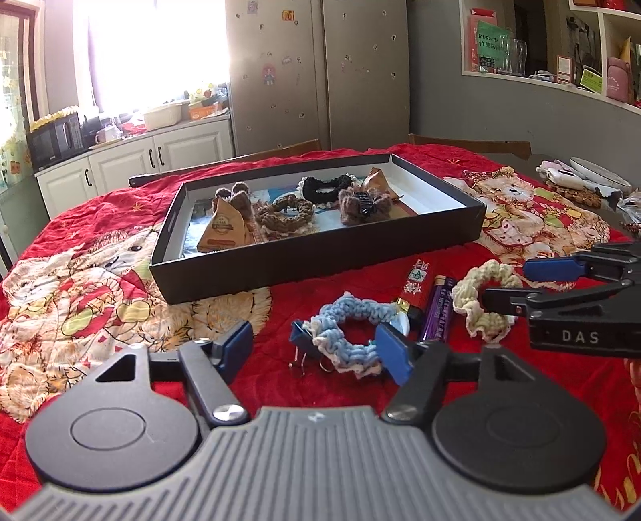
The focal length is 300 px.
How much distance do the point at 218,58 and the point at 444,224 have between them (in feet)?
6.720

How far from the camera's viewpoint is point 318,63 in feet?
3.833

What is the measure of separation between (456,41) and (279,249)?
141.8 cm

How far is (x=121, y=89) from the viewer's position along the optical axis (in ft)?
4.990

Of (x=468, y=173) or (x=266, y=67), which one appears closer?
(x=468, y=173)

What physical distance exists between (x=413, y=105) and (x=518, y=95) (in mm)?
701

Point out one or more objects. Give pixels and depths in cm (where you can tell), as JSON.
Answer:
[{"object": "small blue binder clip", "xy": [301, 340], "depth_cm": 17.4}, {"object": "black tray", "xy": [320, 256], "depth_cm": 24.2}, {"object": "blue scrunchie", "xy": [349, 333]}]

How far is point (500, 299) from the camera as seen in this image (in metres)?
0.164

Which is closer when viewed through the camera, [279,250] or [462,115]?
[279,250]

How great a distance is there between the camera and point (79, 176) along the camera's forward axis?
4.371ft

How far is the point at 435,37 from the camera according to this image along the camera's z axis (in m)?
1.106

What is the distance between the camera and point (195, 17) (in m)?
1.425

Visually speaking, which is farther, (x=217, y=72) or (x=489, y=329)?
(x=217, y=72)

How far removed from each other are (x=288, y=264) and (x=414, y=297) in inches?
3.98

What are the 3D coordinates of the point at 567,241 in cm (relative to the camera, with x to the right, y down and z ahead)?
(31.5, -1.7, 27.7)

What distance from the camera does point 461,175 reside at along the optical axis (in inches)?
18.13

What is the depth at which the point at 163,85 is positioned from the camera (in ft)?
5.306

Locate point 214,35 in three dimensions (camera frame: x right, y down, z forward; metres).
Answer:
(-0.702, -1.497, 1.535)
